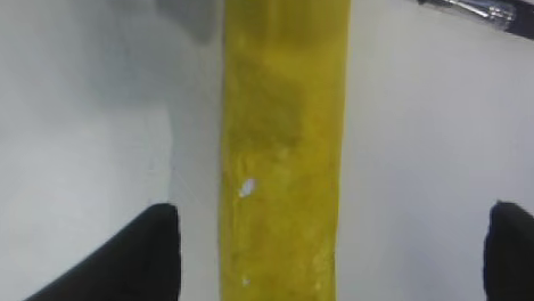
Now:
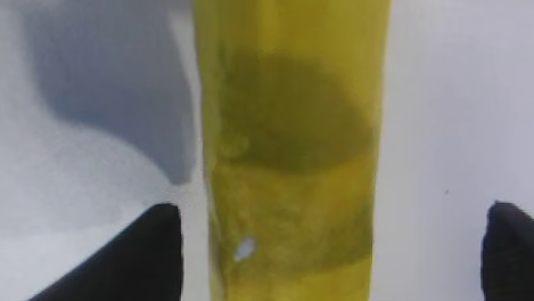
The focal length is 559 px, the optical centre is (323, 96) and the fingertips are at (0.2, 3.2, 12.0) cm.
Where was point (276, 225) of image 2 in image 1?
[270, 169]
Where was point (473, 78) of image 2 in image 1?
[413, 91]
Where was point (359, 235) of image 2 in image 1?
[328, 185]
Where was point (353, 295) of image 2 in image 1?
[324, 230]
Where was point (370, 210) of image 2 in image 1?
[337, 168]
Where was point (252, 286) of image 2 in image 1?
[251, 218]
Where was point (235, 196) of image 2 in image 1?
[241, 147]
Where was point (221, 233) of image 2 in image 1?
[231, 171]
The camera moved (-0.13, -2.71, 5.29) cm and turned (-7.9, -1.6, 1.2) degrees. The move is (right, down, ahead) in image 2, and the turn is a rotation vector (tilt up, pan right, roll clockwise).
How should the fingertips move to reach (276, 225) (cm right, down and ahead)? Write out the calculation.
Same point in image 1: (270, 169)
Lens distortion: small
Corrected for the turn = (270, 169) rotated by (7.9, 1.6, -1.2) degrees = (287, 92)
Parallax in y = 92 - 225 = -133 px
Pixels from centre = 92 - 96 = -4 px
Depth = (focal length × move down - pixels from centre × move ahead) / parallax = (559 × (-2.71) - (-4) × 5.29) / (-133) = (-1514.89 - (-21.16)) / (-133) = -1493.73 / (-133) = 11.2 cm
Right of the camera = (x - centre x) × depth / focal length = (276 - 323) × 11.2 / 559 = -0.9 cm
Down from the camera = (y - centre y) × depth / focal length = (225 - 96) × 11.2 / 559 = 2.6 cm
Offset = (right, down, depth) - fingertips = (-0.9, 2.6, 11.2) - (0.2, 3.2, 12.0) = (-1.1, -0.6, -0.8) cm
Between the fingers? yes
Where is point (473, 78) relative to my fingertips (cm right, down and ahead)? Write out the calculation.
Same point in image 1: (413, 91)
Lens distortion: small
Corrected for the turn = (413, 91) rotated by (7.9, 1.6, -1.2) degrees = (429, 11)
Parallax in y = 11 - 78 = -67 px
Pixels from centre = 11 - 96 = -85 px
Depth = (focal length × move down - pixels from centre × move ahead) / parallax = (559 × (-2.71) - (-85) × 5.29) / (-67) = (-1514.89 - (-449.65)) / (-67) = -1065.24 / (-67) = 15.9 cm
Right of the camera = (x - centre x) × depth / focal length = (473 - 323) × 15.9 / 559 = 4.3 cm
Down from the camera = (y - centre y) × depth / focal length = (78 - 96) × 15.9 / 559 = -0.5 cm
Offset = (right, down, depth) - fingertips = (4.3, -0.5, 15.9) - (0.2, 3.2, 12.0) = (4.1, -3.7, 3.9) cm
Between the fingers? no
